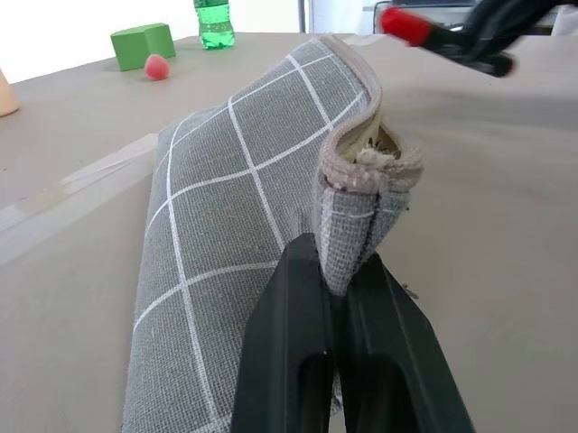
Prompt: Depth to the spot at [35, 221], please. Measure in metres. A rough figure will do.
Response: The range from the camera to the spot at [35, 221] is 0.21 m.

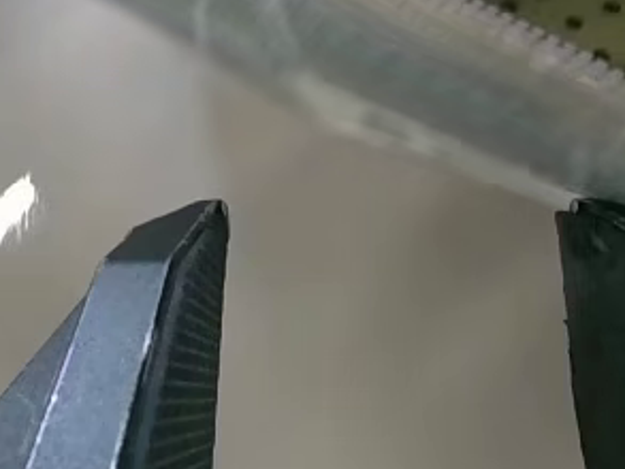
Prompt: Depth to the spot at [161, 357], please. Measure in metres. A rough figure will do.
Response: The range from the camera to the spot at [161, 357] is 0.07 m.

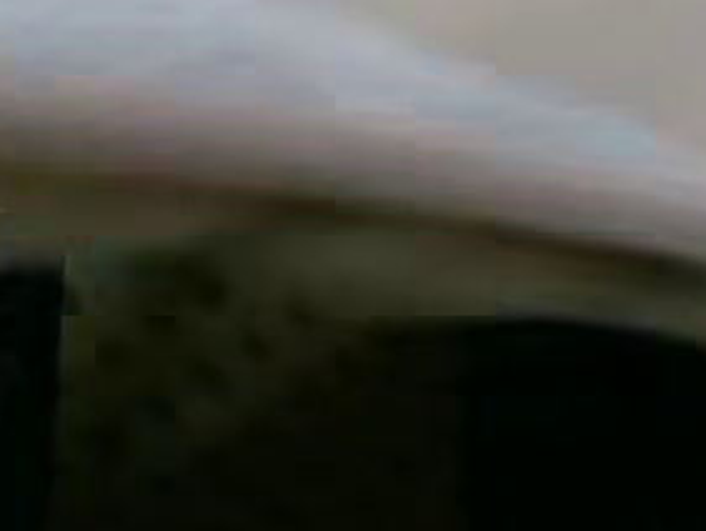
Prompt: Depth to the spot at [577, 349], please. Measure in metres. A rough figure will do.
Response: The range from the camera to the spot at [577, 349] is 0.08 m.

